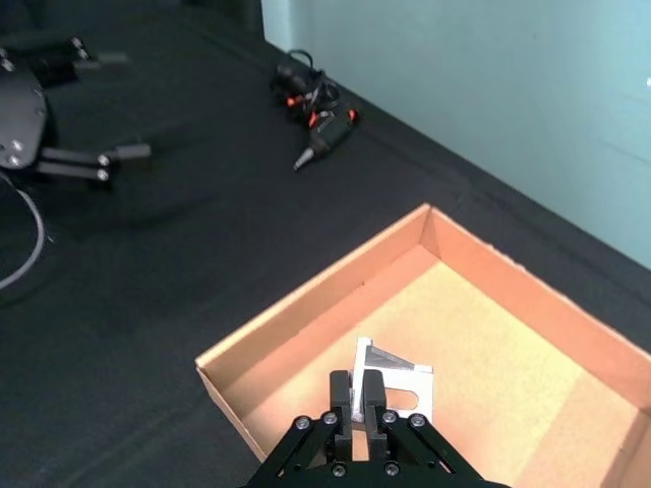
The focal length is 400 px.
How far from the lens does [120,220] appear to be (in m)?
0.330

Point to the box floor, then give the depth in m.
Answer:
[488,386], 0.254 m

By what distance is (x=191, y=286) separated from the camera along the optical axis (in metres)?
0.291

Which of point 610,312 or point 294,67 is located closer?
point 610,312

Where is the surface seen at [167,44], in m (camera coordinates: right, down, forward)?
(-0.218, -0.279, 0.551)

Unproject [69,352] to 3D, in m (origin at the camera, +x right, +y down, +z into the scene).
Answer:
(-0.161, 0.068, 0.251)

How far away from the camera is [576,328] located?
0.259m

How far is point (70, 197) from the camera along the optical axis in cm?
34.2

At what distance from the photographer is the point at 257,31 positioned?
0.854 metres

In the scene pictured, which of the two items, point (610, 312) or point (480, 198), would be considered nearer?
point (610, 312)

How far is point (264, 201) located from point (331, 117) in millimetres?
121

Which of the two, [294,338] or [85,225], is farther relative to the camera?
[85,225]

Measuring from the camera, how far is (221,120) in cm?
43.7

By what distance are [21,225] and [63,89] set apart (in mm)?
221

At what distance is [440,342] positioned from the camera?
0.896 ft

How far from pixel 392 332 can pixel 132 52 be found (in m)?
0.505

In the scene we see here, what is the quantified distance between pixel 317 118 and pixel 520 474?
0.344 meters

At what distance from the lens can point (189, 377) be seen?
24.6 centimetres

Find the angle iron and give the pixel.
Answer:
(398, 380)
